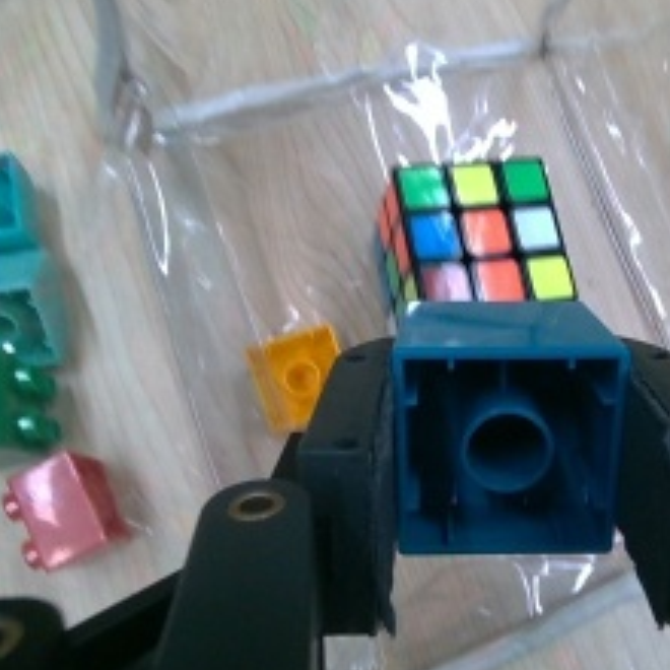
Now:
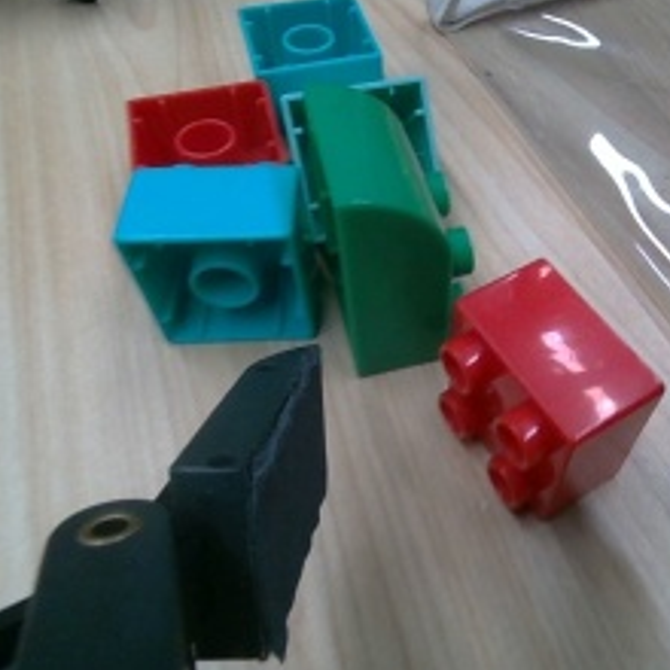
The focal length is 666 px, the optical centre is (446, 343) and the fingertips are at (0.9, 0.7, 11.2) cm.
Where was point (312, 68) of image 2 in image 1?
out of view
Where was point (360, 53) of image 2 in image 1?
[4, 226]
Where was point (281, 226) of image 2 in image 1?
out of view
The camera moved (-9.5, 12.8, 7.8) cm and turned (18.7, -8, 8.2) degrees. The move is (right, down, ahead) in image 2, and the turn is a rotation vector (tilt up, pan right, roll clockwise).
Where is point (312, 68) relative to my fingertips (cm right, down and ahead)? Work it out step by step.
Same point in image 1: out of view, so can't triangulate
Depth by eye ≈ 15.7 cm
Right of the camera = (x − centre x) × depth / focal length = (312 − 446) × 15.7 / 666 = -3.2 cm
Down from the camera = (y − centre y) × depth / focal length = (68 − 343) × 15.7 / 666 = -6.5 cm
From the fingertips = (right, down, depth) − fingertips = (-3.2, -6.5, 15.7) − (0.9, 0.7, 11.2) = (-4.1, -7.2, 4.5) cm
If I closed now, would that point be between the fingertips? no
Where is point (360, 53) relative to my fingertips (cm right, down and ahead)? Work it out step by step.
Same point in image 1: (4, 226)
Lens distortion: small
With the camera's turn undone = (4, 226) rotated by (-18.7, 8, -8.2) degrees = (128, 499)
Parallax in y = 499 − 53 = 446 px
Pixels from centre = 499 − 343 = 156 px
Depth = (focal length × move down − pixels from centre × move ahead) / parallax = (666 × 12.8 − 156 × 7.8) / 446 = (8524.8 − 1216.8) / 446 = 7308 / 446 = 16.4 cm
Right of the camera = (x − centre x) × depth / focal length = (360 − 446) × 16.4 / 666 = -2.1 cm
Down from the camera = (y − centre y) × depth / focal length = (53 − 343) × 16.4 / 666 = -7.1 cm
From the fingertips = (right, down, depth) − fingertips = (-2.1, -7.1, 16.4) − (0.9, 0.7, 11.2) = (-3.0, -7.8, 5.2) cm
If I closed now, would that point be between the fingertips? no
